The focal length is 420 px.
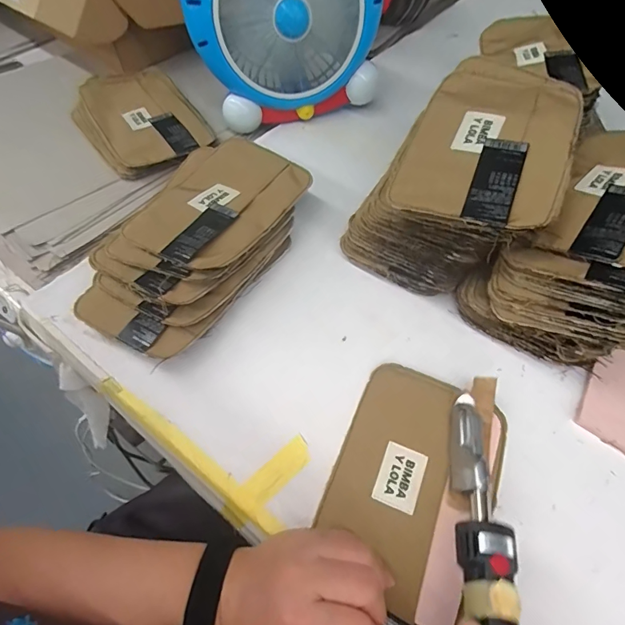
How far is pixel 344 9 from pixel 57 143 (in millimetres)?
451

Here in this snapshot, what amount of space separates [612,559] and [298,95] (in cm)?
62.8

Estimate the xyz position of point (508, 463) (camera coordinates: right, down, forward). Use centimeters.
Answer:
(16.9, 13.1, 36.7)

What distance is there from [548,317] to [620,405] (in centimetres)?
12.7

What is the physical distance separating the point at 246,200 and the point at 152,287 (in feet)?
0.476

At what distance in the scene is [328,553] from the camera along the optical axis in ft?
0.913

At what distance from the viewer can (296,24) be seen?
21.29 inches

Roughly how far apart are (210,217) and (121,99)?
11.60 inches

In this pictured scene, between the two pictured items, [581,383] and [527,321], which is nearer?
[527,321]

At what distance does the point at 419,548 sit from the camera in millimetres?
321

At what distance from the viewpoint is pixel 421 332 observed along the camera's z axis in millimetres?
431

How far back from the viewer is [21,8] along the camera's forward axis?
2.188ft

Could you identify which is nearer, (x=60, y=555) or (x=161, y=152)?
(x=60, y=555)

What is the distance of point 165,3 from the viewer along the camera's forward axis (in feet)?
2.735

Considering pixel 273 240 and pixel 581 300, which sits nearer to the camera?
pixel 581 300

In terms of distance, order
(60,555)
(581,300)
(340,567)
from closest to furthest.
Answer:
(340,567)
(60,555)
(581,300)

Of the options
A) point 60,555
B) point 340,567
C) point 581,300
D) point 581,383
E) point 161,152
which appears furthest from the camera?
point 161,152

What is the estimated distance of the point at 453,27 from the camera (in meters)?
0.829

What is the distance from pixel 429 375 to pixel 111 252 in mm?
334

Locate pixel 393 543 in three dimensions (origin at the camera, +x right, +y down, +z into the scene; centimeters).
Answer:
(6.2, 17.6, 32.4)

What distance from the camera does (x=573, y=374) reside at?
41.3 centimetres

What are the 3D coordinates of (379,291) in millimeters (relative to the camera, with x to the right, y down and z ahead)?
(73, -23, 466)

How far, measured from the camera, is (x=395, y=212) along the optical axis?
411 millimetres
